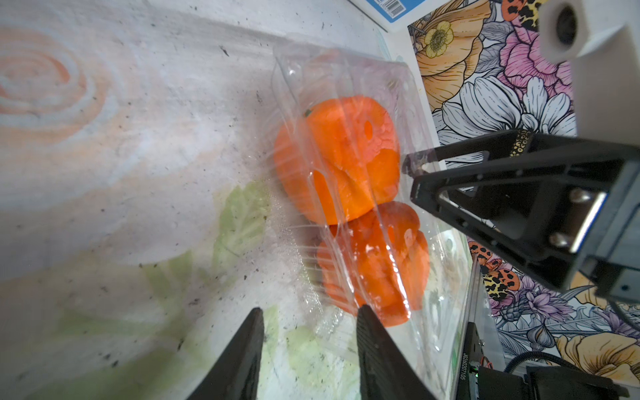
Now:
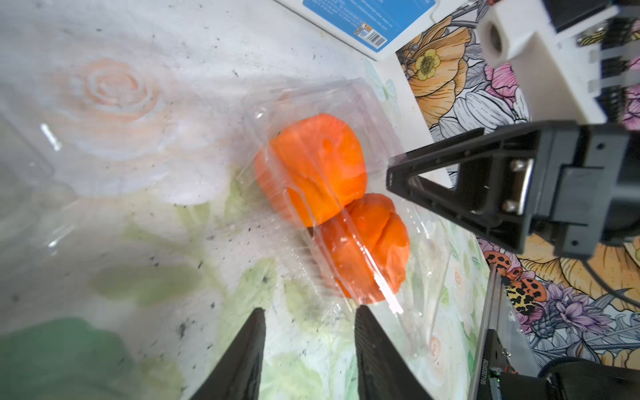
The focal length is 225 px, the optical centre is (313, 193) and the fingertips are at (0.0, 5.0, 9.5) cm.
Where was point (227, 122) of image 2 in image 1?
[214, 126]
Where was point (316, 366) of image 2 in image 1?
out of view
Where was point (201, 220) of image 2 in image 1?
[180, 279]
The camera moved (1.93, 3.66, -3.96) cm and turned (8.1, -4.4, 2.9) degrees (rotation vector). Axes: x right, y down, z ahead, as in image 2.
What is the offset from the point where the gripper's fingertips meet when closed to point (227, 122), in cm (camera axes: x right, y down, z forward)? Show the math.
In image 1: (214, 126)
Lens distortion: small
Without the rotation = (214, 126) rotated by (-8.1, 4.4, -2.9) degrees = (234, 165)
Shift in y = 165 − 122 = 43 px
Pixels from centre = 165 − 193 = -28 px
Depth = (focal length × move down − pixels from centre × move ahead) ÷ shift = (225 × 3.66 − (-28) × (-3.96)) ÷ 43 = (823.5 − 110.88) ÷ 43 = 712.62 ÷ 43 = 16.6 cm
Right of the camera ≈ -6.3 cm
Down from the camera ≈ -4.9 cm
Offset = (right, down, depth) − fingertips = (-6.3, -4.9, 16.6) − (0.0, 5.0, 9.5) = (-6.3, -9.9, 7.1) cm
Between the fingers? no
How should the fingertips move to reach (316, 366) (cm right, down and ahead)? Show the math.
In image 1: out of view, so can't triangulate
Depth ≈ 15.7 cm
Right of the camera ≈ 0.3 cm
Down from the camera ≈ 11.3 cm
Offset = (right, down, depth) − fingertips = (0.3, 11.3, 15.7) − (0.0, 5.0, 9.5) = (0.3, 6.3, 6.2) cm
Between the fingers? no
